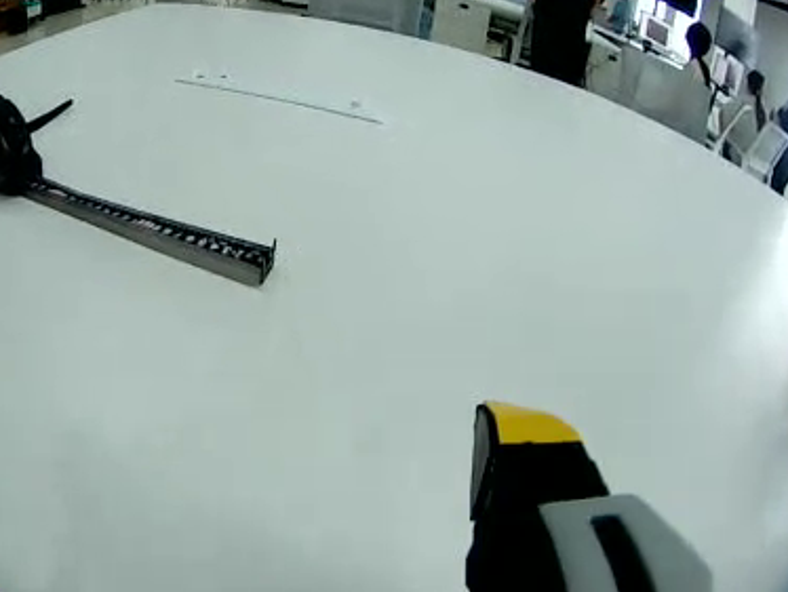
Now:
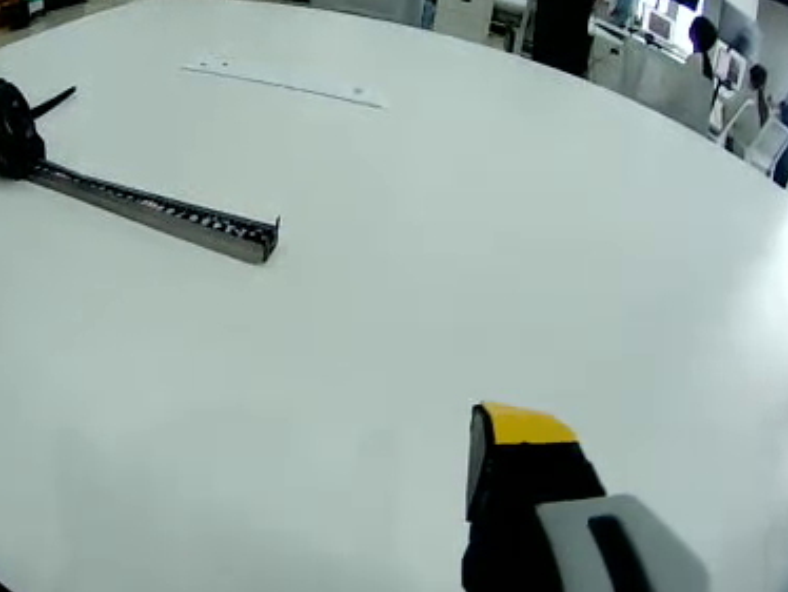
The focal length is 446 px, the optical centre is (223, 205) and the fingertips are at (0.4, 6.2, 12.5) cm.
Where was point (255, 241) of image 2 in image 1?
[251, 263]
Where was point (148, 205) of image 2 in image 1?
[145, 225]
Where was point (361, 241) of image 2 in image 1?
[357, 260]
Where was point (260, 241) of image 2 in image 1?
[256, 263]
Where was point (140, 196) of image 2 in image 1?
[136, 216]
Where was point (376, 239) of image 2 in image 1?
[372, 258]
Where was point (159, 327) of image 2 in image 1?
[155, 349]
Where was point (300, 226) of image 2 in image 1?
[296, 244]
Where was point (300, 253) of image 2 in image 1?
[297, 274]
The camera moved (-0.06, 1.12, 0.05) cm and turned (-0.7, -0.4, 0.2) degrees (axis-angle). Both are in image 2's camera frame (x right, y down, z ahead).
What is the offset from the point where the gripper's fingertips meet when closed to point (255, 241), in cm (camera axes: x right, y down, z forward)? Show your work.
Same point in image 1: (251, 263)
Lens distortion: small
Without the rotation = (251, 263) rotated by (0.7, 0.4, -0.2) degrees = (254, 257)
Disparity in y = 257 - 241 = 16 px
Pixels from centre = 257 - 205 = 52 px
Depth = (focal length * move down - pixels from centre * move ahead) / disparity = (446 * 1.12 - 52 * 0.05) / 16 = (499.52 - 2.6) / 16 = 496.92 / 16 = 31.1 cm
Right of the camera = (x - centre x) * depth / focal length = (255 - 223) * 31.1 / 446 = 2.2 cm
Down from the camera = (y - centre y) * depth / focal length = (241 - 205) * 31.1 / 446 = 2.5 cm
Offset = (right, down, depth) - fingertips = (2.2, 2.5, 31.1) - (0.4, 6.2, 12.5) = (1.8, -3.7, 18.6) cm
Between the fingers? no
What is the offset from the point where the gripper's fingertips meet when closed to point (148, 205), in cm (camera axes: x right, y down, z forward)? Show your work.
Same point in image 1: (145, 225)
Lens distortion: small
Without the rotation = (145, 225) rotated by (0.7, 0.4, -0.2) degrees = (148, 220)
Disparity in y = 220 - 205 = 15 px
Pixels from centre = 220 - 205 = 15 px
Depth = (focal length * move down - pixels from centre * move ahead) / disparity = (446 * 1.12 - 15 * 0.05) / 15 = (499.52 - 0.75) / 15 = 498.77 / 15 = 33.3 cm
Right of the camera = (x - centre x) * depth / focal length = (148 - 223) * 33.3 / 446 = -5.6 cm
Down from the camera = (y - centre y) * depth / focal length = (205 - 205) * 33.3 / 446 = 0.0 cm
Offset = (right, down, depth) - fingertips = (-5.6, 0.0, 33.3) - (0.4, 6.2, 12.5) = (-6.0, -6.2, 20.8) cm
Between the fingers? no
